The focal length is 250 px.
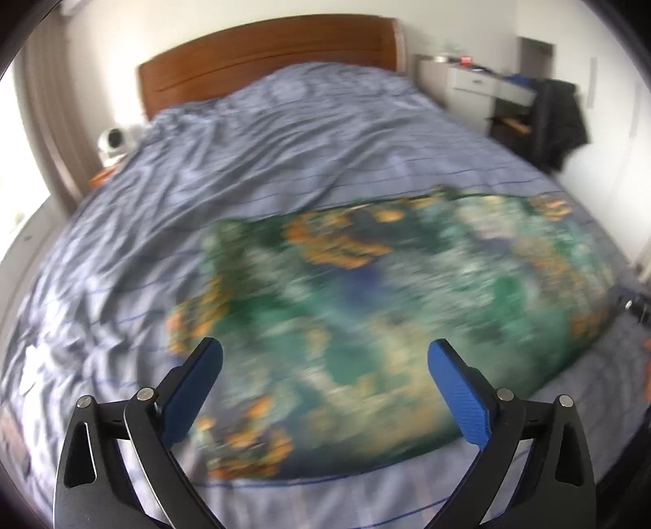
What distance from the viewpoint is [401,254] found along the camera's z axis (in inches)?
9.17

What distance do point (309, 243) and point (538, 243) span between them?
0.991 ft

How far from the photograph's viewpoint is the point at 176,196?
1.558 feet

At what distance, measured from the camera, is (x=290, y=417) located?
0.152 m

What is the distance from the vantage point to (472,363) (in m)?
0.162

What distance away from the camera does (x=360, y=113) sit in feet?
2.671

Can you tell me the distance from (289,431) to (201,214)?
1.185 ft

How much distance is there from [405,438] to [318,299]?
0.424ft

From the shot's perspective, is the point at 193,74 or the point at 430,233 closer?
the point at 430,233

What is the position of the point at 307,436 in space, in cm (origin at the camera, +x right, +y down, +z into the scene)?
(-1.1, 11.0, 14.2)

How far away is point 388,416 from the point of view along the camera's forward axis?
0.479ft

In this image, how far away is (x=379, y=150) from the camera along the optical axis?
0.539 m

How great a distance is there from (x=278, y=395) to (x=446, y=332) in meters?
0.135

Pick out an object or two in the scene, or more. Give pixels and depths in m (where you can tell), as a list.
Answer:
- large green garment [387,285]: 0.211 m
- wooden headboard [265,53]

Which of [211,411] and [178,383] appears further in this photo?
[211,411]

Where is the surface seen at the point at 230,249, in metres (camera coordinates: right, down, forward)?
(-0.095, -0.022, 0.242)

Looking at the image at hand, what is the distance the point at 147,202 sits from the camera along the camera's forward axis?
48.7cm
